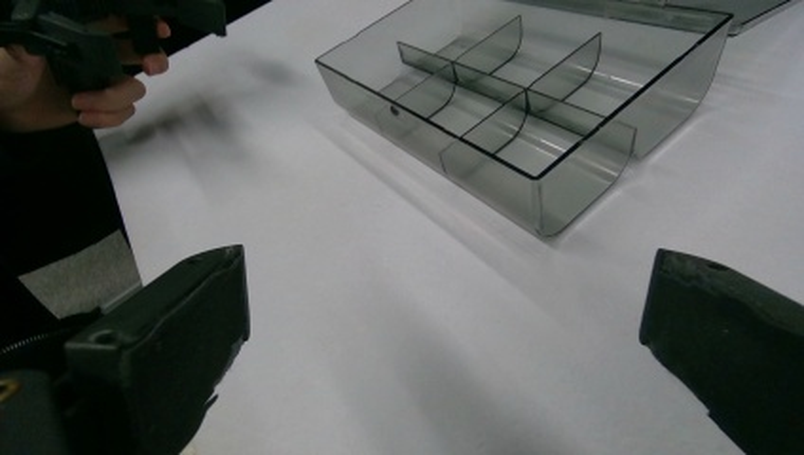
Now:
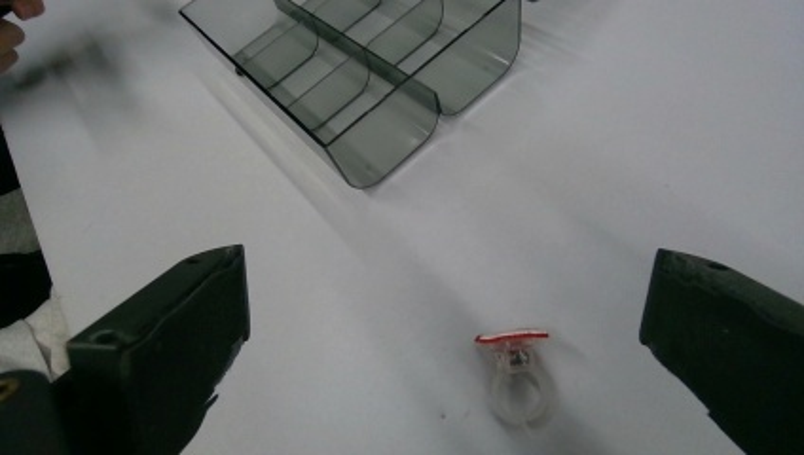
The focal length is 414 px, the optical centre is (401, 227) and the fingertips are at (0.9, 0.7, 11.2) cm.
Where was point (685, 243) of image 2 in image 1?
out of view
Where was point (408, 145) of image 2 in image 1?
[597, 189]
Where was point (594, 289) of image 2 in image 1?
out of view
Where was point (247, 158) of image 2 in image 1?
[386, 205]
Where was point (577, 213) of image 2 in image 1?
out of view
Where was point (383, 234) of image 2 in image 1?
[582, 290]
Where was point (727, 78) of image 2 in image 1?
out of view
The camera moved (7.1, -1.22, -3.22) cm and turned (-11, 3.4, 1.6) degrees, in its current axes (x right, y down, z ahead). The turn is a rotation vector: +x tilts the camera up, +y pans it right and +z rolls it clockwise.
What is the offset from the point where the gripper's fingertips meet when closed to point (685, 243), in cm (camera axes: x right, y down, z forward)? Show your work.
In image 1: out of view, so can't triangulate
Depth by eye ≈ 16.5 cm
Right of the camera ≈ 11.5 cm
Down from the camera ≈ 0.7 cm
From the fingertips = (right, down, depth) - fingertips = (11.5, 0.7, 16.5) - (0.9, 0.7, 11.2) = (10.6, 0.0, 5.3) cm
Would the fingertips close on that exact spot? no
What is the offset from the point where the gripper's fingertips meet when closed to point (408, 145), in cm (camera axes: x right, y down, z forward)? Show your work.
In image 1: (597, 189)
Lens distortion: small
Without the rotation = (597, 189) rotated by (11, -3.4, -1.6) degrees = (572, 103)
Parallax in x = 572 - 408 = 164 px
Pixels from centre = 572 - 401 = 171 px
Depth = (focal length × move right - pixels from centre × move ahead) / parallax = (414 × 7.1 - 171 × (-3.22)) / 164 = (2939.4 - (-550.62)) / 164 = 3490.02 / 164 = 21.3 cm
Right of the camera = (x - centre x) × depth / focal length = (408 - 401) × 21.3 / 414 = 0.4 cm
Down from the camera = (y - centre y) × depth / focal length = (145 - 227) × 21.3 / 414 = -4.2 cm
From the fingertips = (right, down, depth) - fingertips = (0.4, -4.2, 21.3) - (0.9, 0.7, 11.2) = (-0.5, -4.9, 10.1) cm
Would the fingertips close on that exact spot? no
